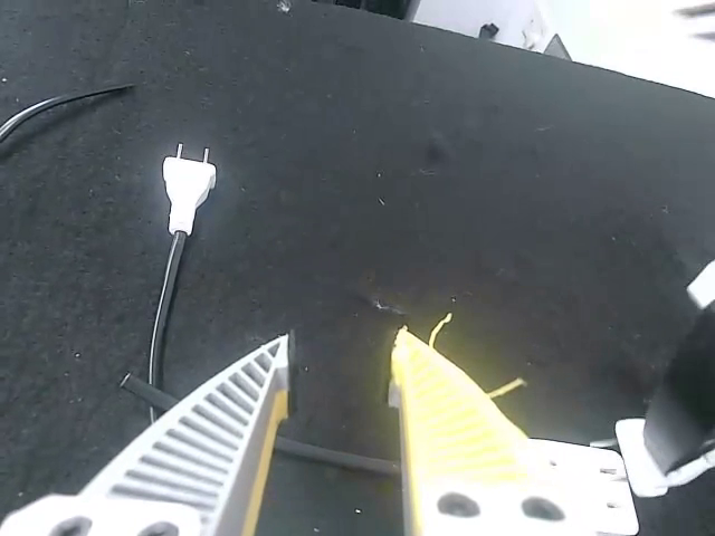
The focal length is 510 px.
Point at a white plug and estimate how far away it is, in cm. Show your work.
Pixel: (190, 179)
Edge pixels: (167, 189), (210, 189)
Apparent size = 210 − 167 = 43 px
Real size ≈ 1.9 cm
Distance = focal length × real size ÷ apparent size = 510 × 1.9 ÷ 43 = 22.5 cm
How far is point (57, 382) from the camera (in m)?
0.179
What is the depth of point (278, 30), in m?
0.351
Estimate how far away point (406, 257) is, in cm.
25.3
